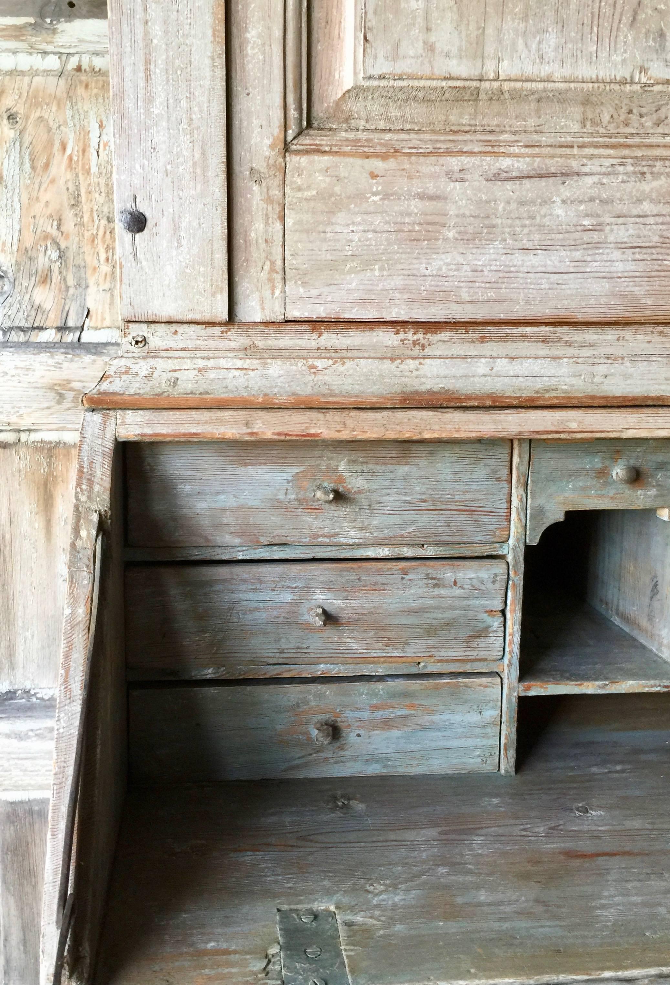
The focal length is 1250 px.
Prompt: Please estimate the real-world length of the drawer front at (314, 619), taking its longest visible dimension.
Response: 0.292 m

Prompt: Looking at this photo, what's the depth of the drawer front at (314, 619)?
Response: 0.969 m

Prompt: Let me check the distance from the drawer front at (314, 619) to the vertical wood stile at (515, 603).
Response: 0.161 m

Prompt: Roughly how long would you say the vertical wood stile at (515, 603) is?
Response: 0.263 m

Prompt: Tell me the distance from the camera to the vertical wood stile at (515, 603).
Response: 0.989 m

